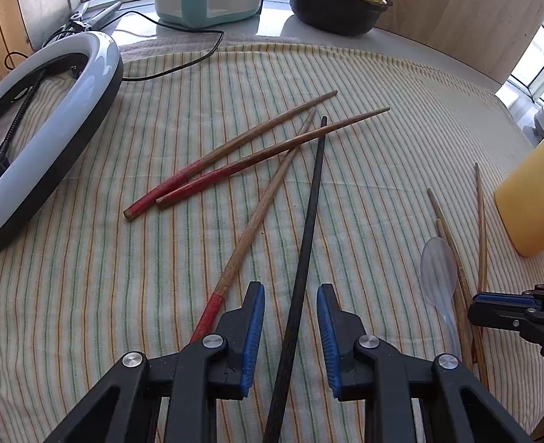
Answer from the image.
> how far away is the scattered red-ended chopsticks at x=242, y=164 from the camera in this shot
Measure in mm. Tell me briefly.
It's roughly 175 mm from the lens.
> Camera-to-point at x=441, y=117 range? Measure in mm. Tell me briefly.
About 270 mm from the camera.
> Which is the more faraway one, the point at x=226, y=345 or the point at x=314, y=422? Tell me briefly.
The point at x=314, y=422 is the more distant one.
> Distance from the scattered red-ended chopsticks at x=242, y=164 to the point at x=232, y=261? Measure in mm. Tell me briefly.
It's about 67 mm.
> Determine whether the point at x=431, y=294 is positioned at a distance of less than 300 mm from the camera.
yes
